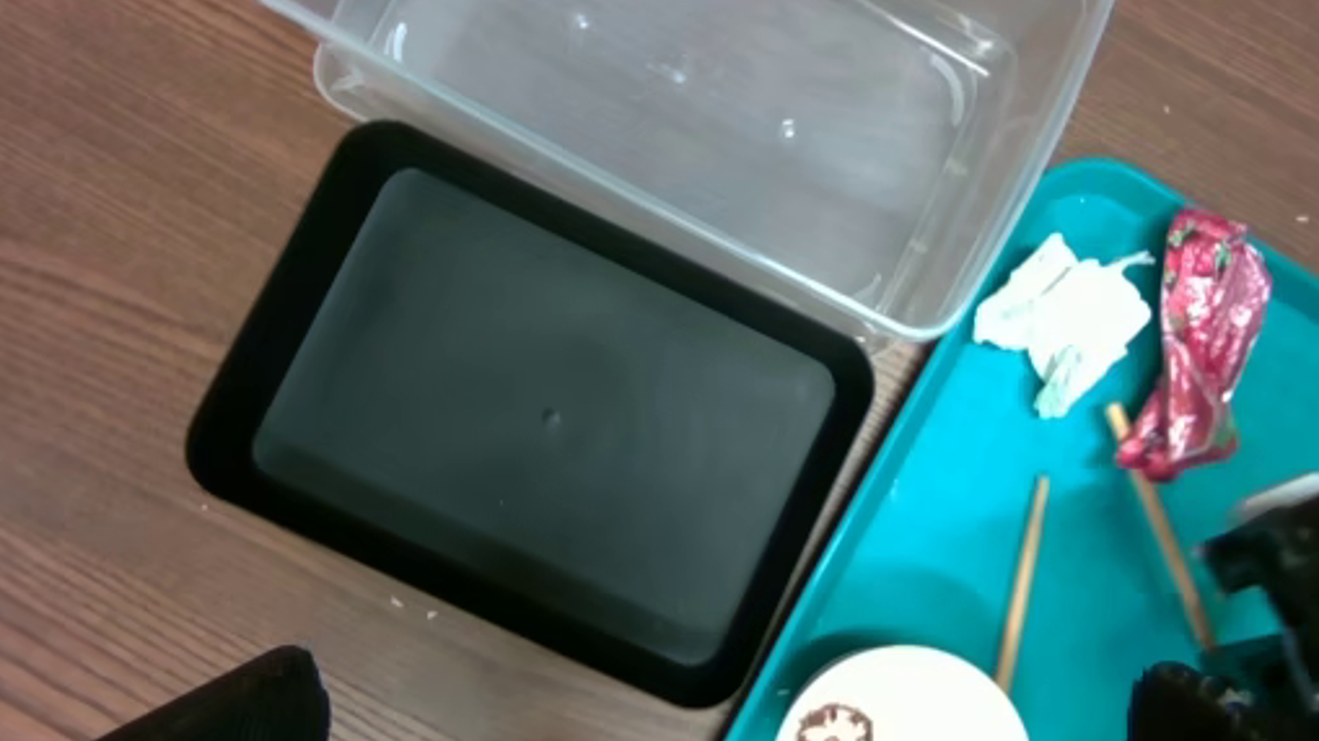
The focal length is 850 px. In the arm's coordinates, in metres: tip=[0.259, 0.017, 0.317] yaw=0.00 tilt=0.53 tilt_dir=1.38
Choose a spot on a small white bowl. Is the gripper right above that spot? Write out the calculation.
Small white bowl: at (949, 734)
Where the gripper would land: (657, 511)
Gap right in the picture ≈ 0.139 m
Gap up in the picture ≈ -0.105 m
Picture right, in the arm's axes = (cos(yaw), sin(yaw)) = (cos(0.00), sin(0.00)) = (1.000, 0.000)
Picture up, in the arm's axes = (-sin(yaw), cos(yaw)) = (0.000, 1.000)
Move = gap right × picture right + gap up × picture up = 0.139 × (1.000, 0.000) + (-0.105) × (0.000, 1.000) = (0.139, -0.105) m
New position = tip + move = (0.259, 0.017) + (0.139, -0.105) = (0.398, -0.088) m
Length of the move = √(0.139² + (-0.105)²) = 0.174 m
Lined up (within 0.02 m)? 0.174 ≥ 0.02, so no
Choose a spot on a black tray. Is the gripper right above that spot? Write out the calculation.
Black tray: at (516, 408)
Where the gripper would land: (657, 511)
Gap right in the picture ≈ -0.069 m
Gap up in the picture ≈ 0.050 m
Picture right, in the arm's axes = (cos(yaw), sin(yaw)) = (cos(0.00), sin(0.00)) = (1.000, 0.000)
Picture up, in the arm's axes = (-sin(yaw), cos(yaw)) = (0.000, 1.000)
Move = gap right × picture right + gap up × picture up = -0.069 × (1.000, 0.000) + 0.050 × (0.000, 1.000) = (-0.069, 0.050) m
New position = tip + move = (0.259, 0.017) + (-0.069, 0.050) = (0.190, 0.067) m
Length of the move = √((-0.069)² + 0.050²) = 0.085 m
Lined up (within 0.02 m)? 0.085 ≥ 0.02, so no
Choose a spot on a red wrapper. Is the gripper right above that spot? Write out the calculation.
Red wrapper: at (1214, 281)
Where the gripper would land: (657, 511)
Gap right in the picture ≈ 0.276 m
Gap up in the picture ≈ 0.116 m
Picture right, in the arm's axes = (cos(yaw), sin(yaw)) = (cos(0.00), sin(0.00)) = (1.000, 0.000)
Picture up, in the arm's axes = (-sin(yaw), cos(yaw)) = (0.000, 1.000)
Move = gap right × picture right + gap up × picture up = 0.276 × (1.000, 0.000) + 0.116 × (0.000, 1.000) = (0.276, 0.116) m
New position = tip + move = (0.259, 0.017) + (0.276, 0.116) = (0.535, 0.133) m
Length of the move = √(0.276² + 0.116²) = 0.299 m
Lined up (within 0.02 m)? 0.299 ≥ 0.02, so no
